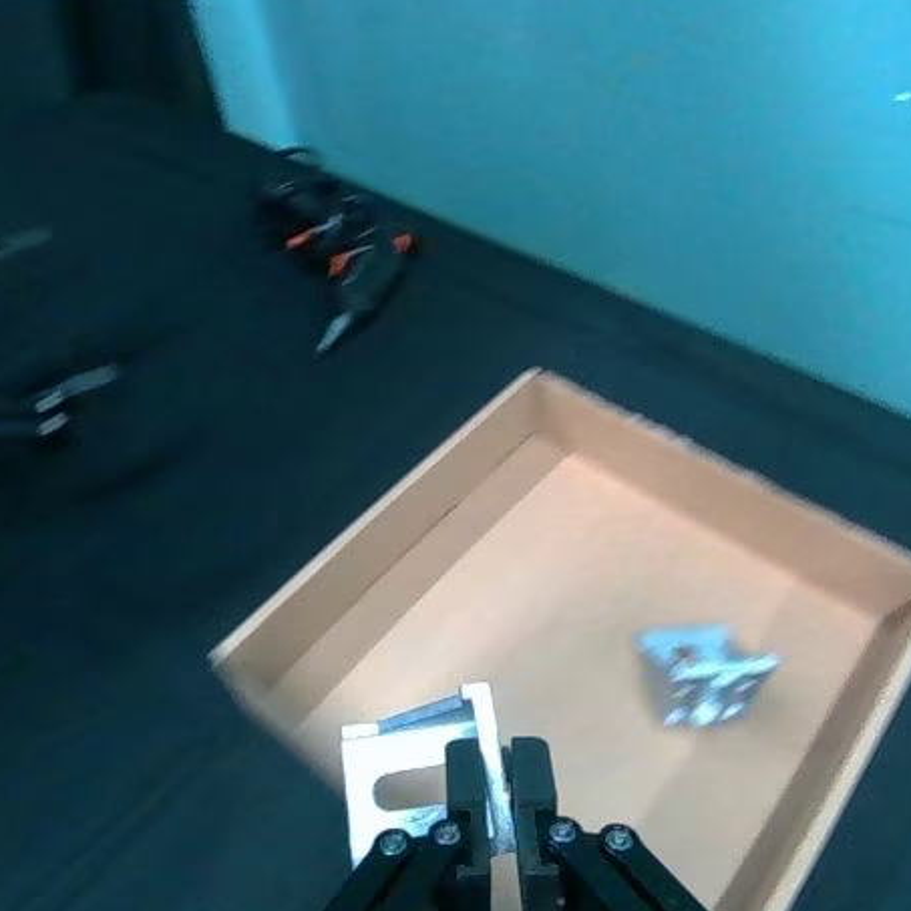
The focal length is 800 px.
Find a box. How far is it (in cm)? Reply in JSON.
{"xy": [566, 527], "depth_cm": 37.3}
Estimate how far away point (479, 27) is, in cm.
76.6
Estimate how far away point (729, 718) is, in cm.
30.8
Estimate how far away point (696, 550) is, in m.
0.363
